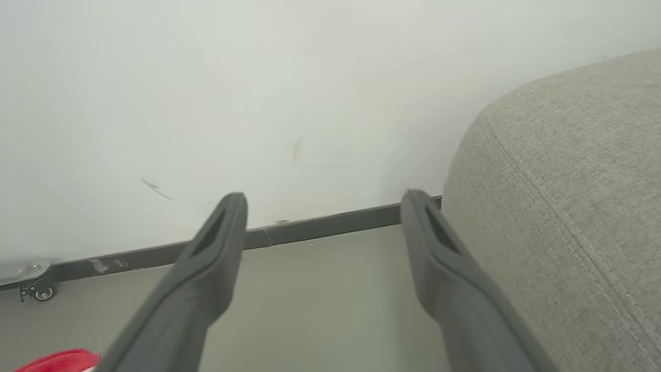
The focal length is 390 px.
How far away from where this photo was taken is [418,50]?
560 mm

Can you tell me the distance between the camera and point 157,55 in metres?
0.56

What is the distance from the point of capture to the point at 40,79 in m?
0.57

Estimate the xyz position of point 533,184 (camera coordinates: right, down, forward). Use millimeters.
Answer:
(130, -1, 259)

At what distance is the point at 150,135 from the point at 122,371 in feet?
2.06

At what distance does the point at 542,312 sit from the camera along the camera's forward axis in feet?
0.73

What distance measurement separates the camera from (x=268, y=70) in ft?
1.87

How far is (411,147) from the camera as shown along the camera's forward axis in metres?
0.65

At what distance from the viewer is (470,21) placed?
53.9cm

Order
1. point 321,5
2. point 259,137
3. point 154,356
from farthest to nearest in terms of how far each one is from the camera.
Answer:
point 259,137, point 321,5, point 154,356

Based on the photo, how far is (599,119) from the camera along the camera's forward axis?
265mm

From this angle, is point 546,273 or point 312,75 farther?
point 312,75

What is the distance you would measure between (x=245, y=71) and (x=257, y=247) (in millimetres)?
341

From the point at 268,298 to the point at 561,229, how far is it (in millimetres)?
517

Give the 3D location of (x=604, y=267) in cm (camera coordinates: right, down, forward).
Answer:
(13.6, 4.0, 19.7)

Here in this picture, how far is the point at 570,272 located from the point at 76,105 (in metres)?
0.67

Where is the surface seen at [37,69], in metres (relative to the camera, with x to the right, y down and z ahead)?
(-0.430, -0.173, 0.560)

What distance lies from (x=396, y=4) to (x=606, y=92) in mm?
310

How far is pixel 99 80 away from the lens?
1.874 ft

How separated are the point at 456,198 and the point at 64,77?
573 millimetres

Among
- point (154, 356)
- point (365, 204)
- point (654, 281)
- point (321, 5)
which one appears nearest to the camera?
point (154, 356)

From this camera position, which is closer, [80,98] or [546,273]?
[546,273]

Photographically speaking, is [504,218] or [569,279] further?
[504,218]
